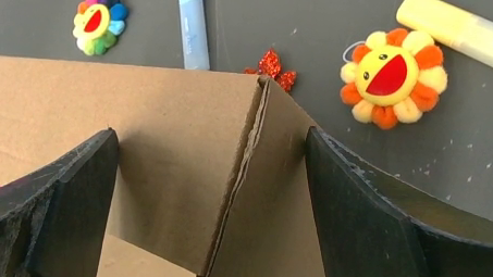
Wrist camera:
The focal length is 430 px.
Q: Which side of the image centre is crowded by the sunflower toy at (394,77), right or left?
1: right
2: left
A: 1
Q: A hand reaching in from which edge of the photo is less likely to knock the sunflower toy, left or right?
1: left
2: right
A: 1
